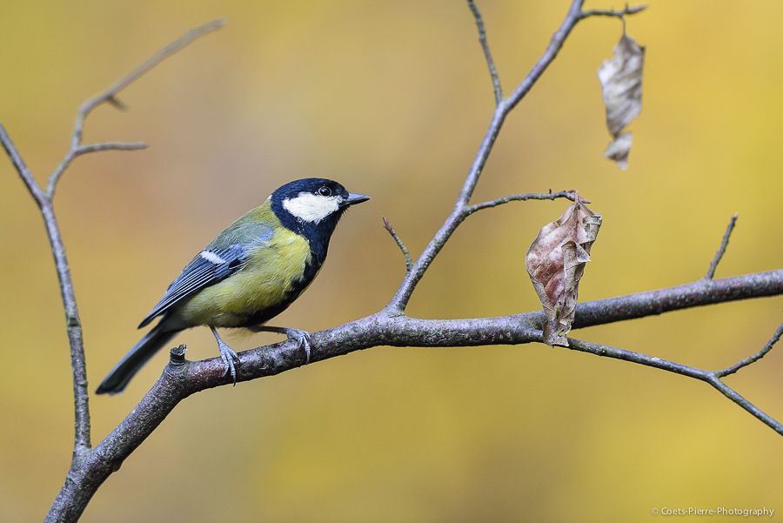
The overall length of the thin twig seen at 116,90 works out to 4 inches.
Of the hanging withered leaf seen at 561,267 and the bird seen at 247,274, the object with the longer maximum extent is the bird.
